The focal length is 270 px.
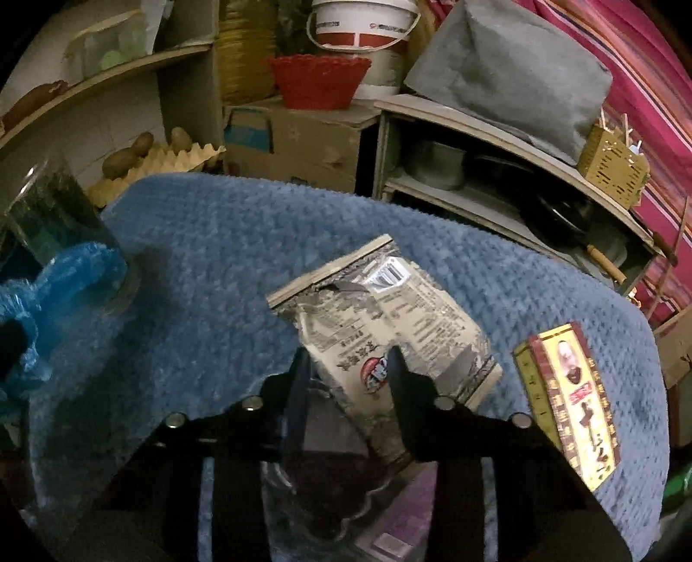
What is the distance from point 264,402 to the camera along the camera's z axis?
0.257 ft

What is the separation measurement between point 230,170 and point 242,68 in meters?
0.287

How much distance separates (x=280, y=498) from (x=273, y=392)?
6.3 cm

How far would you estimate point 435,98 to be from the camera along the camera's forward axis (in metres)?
0.539

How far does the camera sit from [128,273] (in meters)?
0.158

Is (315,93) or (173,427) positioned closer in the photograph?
(173,427)

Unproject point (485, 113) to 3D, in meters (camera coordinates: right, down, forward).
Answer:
(0.320, -0.396, 0.461)

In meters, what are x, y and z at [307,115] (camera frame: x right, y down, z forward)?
(-0.076, -0.325, 0.434)

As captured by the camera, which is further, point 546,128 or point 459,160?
point 459,160

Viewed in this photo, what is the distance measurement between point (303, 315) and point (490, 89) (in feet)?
2.057

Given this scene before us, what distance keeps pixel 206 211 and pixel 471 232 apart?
237 millimetres

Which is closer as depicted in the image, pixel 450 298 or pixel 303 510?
pixel 303 510

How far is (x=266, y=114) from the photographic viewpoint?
45.0 centimetres

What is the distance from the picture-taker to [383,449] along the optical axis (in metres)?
0.106

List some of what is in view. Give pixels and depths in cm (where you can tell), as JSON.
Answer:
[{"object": "yellow box", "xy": [571, 402]}, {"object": "purple wrapper", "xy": [389, 515]}, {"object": "grey packet", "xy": [389, 319], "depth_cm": 13.5}, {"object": "worktop", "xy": [225, 241], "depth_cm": 19.1}]

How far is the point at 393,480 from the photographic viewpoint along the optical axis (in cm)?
9.7

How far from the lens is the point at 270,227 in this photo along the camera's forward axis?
0.658ft

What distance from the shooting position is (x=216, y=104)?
44.1cm
